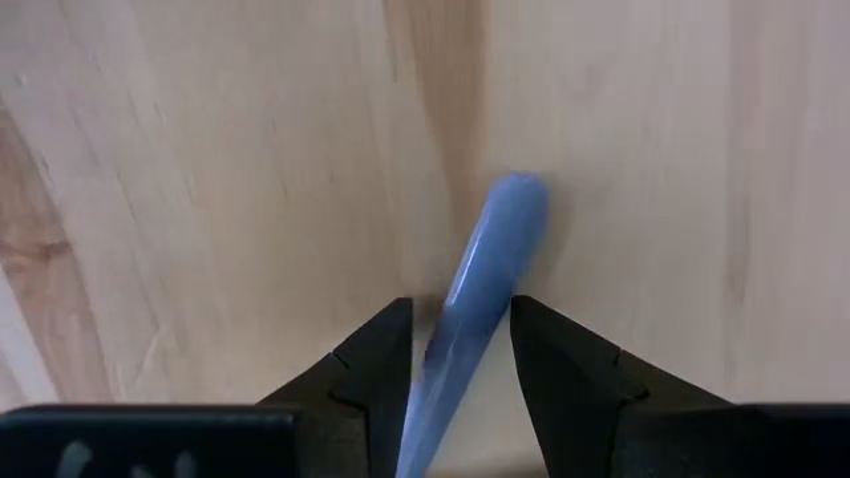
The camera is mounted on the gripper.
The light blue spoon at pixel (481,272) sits 0.012 m from the gripper's fingertips.
